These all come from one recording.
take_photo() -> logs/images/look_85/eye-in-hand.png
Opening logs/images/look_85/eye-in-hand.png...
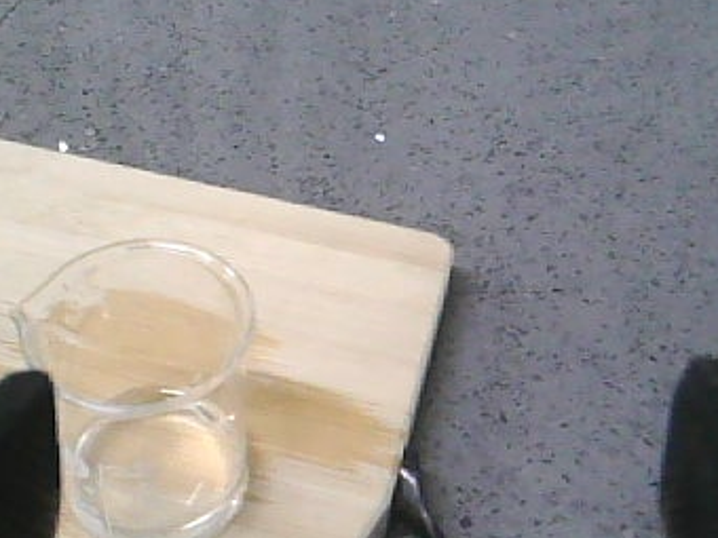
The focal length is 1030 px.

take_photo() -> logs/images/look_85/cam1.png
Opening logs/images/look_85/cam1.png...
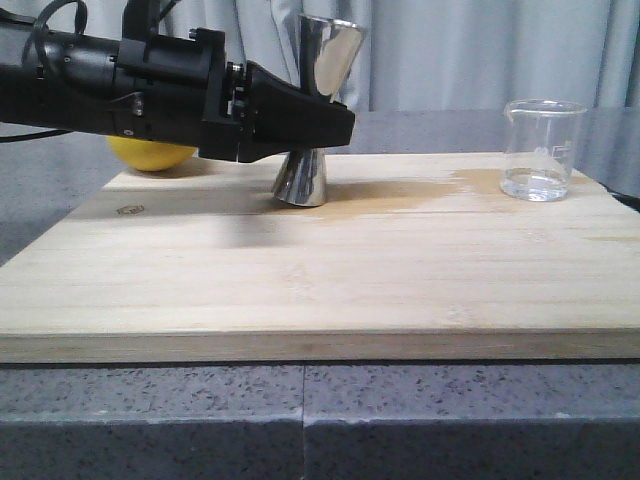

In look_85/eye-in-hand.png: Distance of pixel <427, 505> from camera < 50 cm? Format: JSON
{"estimate": true}
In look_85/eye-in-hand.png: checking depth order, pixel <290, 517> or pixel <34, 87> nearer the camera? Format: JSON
{"estimate": "pixel <290, 517>"}
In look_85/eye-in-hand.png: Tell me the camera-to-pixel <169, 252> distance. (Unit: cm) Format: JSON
{"estimate_cm": 24.2}
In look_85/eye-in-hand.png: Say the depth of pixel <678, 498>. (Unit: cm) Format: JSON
{"estimate_cm": 11.6}
